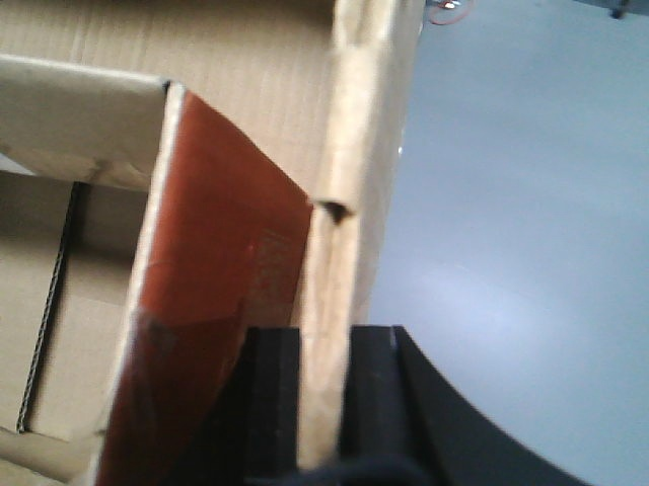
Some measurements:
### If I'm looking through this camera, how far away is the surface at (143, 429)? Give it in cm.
The surface at (143, 429) appears at a camera distance of 12.0cm.

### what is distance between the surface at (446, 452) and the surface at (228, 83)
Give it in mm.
The direct distance between the surface at (446, 452) and the surface at (228, 83) works out to 243mm.

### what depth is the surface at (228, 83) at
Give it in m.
Looking through the camera, the surface at (228, 83) is about 0.274m away.

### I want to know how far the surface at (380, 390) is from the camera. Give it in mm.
The z-distance from the camera to the surface at (380, 390) is 88mm.

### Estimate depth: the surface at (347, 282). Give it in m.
The distance between the lens and the surface at (347, 282) is 0.096m.

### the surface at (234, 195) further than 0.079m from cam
Yes

